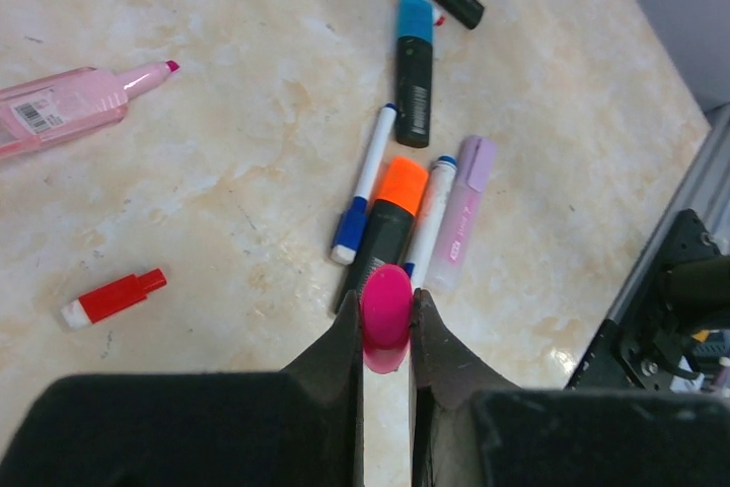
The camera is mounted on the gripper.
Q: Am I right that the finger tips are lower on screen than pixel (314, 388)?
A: No.
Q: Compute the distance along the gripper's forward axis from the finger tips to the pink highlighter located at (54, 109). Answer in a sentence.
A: The forward offset of the pink highlighter located at (54, 109) from the gripper's fingertips along the tool axis is 3.4 inches.
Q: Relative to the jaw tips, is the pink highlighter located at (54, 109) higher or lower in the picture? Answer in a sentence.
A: In the picture, the pink highlighter located at (54, 109) appears higher than the jaw tips.
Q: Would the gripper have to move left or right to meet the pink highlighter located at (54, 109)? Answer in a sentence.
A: Horizontally, the pink highlighter located at (54, 109) is offset from the gripper to the left.
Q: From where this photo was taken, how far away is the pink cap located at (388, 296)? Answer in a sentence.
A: The camera sees the pink cap located at (388, 296) at a depth of 5.0 inches.
